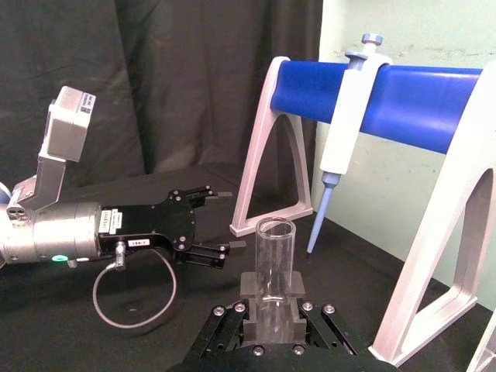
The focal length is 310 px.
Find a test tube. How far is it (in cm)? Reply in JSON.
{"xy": [273, 280], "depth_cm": 14.3}
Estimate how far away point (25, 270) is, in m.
0.422
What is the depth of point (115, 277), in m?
0.409
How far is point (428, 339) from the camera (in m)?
0.324
